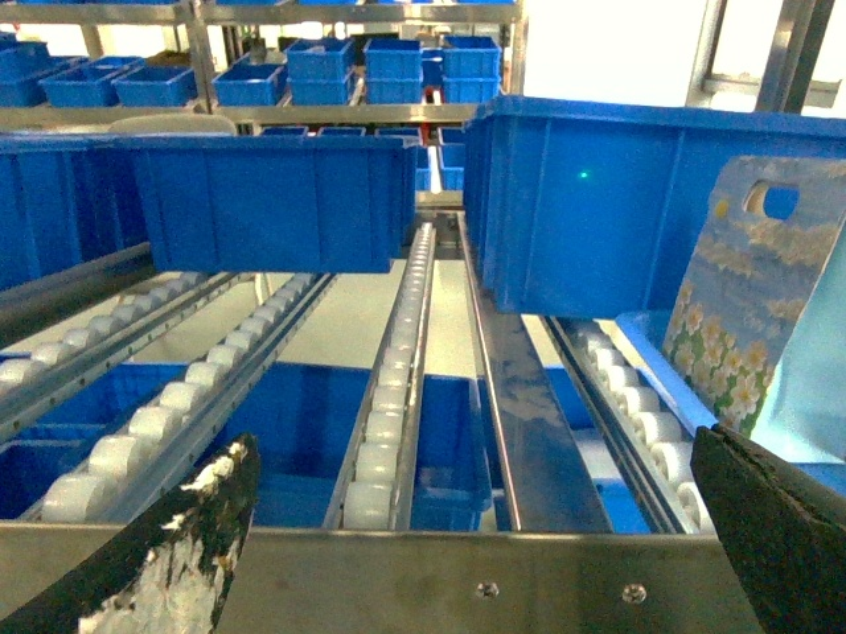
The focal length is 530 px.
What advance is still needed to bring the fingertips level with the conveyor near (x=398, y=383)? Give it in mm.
248 mm.
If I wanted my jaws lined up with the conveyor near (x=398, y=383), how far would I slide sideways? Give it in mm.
Left 33 mm.
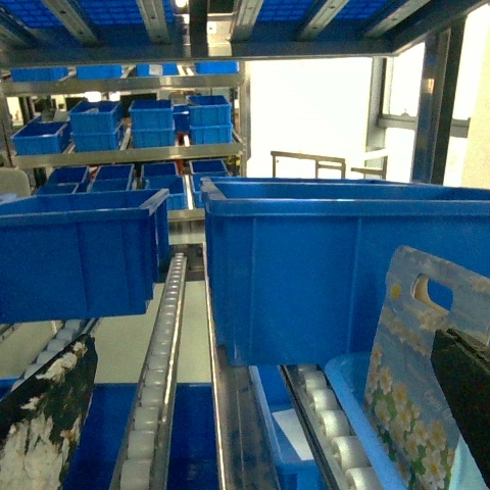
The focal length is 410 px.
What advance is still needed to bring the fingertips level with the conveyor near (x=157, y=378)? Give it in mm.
255 mm.
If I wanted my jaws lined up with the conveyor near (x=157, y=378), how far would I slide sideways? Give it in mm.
Left 89 mm.
